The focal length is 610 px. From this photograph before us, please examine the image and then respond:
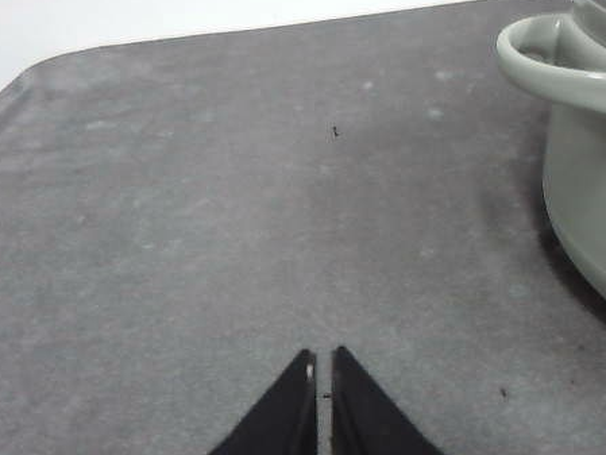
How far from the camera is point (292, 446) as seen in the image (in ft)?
0.292

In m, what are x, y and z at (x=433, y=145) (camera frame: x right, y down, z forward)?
(0.094, -0.059, 0.433)

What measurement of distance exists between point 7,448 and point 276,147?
27.0 cm

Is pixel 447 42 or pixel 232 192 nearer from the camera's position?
pixel 232 192

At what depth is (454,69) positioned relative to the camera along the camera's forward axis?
540 mm

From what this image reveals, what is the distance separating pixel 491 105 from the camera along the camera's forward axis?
1.538 feet

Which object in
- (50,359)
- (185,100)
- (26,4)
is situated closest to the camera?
(50,359)

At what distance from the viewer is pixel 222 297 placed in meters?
0.331

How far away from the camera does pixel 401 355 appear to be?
0.278 m

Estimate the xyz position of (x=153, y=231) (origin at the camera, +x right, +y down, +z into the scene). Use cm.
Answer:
(-9.5, 0.2, 39.4)

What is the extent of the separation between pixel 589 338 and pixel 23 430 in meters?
0.253

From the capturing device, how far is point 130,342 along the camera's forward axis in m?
0.314

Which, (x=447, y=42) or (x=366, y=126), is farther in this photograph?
(x=447, y=42)

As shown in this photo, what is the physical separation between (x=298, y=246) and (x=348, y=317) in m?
0.069

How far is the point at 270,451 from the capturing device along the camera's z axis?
87mm

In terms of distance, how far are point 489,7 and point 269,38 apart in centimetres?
24.7

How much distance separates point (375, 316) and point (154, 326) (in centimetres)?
11.4

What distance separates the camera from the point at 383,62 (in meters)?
0.582

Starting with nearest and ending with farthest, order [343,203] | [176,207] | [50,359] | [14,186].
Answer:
1. [50,359]
2. [343,203]
3. [176,207]
4. [14,186]

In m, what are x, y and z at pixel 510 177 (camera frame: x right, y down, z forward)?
(0.132, -0.032, 0.384)

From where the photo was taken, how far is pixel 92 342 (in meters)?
0.318

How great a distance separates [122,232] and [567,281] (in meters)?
0.266

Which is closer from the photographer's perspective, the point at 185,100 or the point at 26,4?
the point at 185,100
